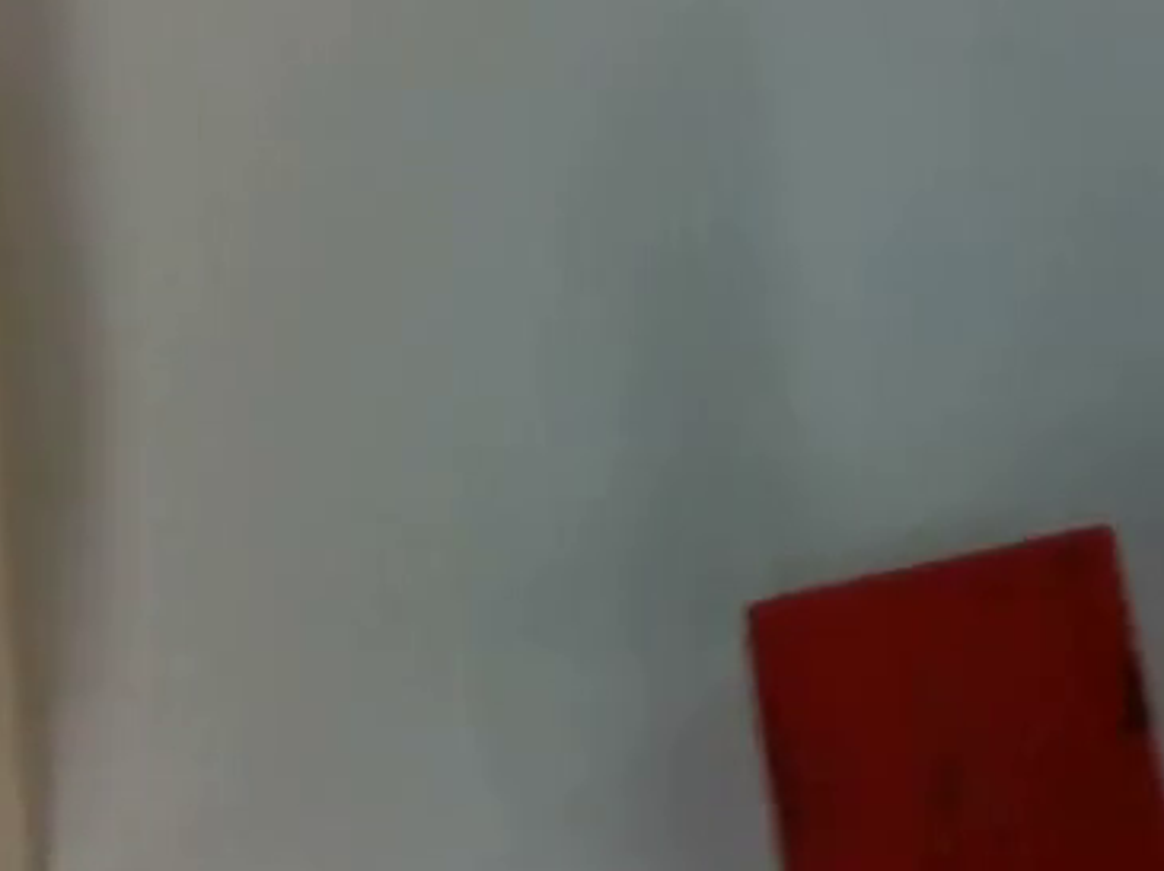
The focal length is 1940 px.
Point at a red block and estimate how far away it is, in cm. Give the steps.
Pixel: (967, 757)
Edge pixels: (773, 799), (1150, 719)
Span in pixels = √((1150 - 773)² + (799 - 719)²) = 385 px
Real span ≈ 4.7 cm
Distance from the camera = focal length × real span / span in pixels = 1940 × 4.7 / 385 = 23.7 cm
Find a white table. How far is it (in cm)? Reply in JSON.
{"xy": [751, 167], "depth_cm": 31.0}
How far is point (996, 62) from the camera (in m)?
0.310
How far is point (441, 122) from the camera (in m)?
0.318
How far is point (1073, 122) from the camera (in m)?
0.306
